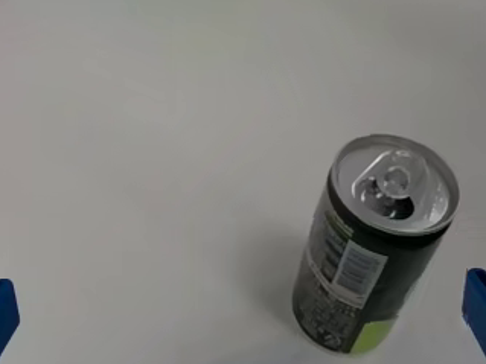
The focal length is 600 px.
the can seen at (369, 249) grip opening = 2 inches.
the can seen at (369, 249) z distance from camera = 9 inches.
